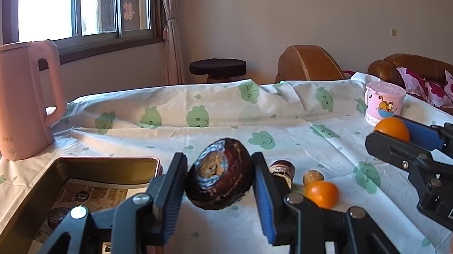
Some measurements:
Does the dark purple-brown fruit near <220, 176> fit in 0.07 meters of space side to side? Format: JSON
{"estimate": true}
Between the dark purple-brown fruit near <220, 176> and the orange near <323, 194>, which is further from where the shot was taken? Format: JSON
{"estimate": "orange"}
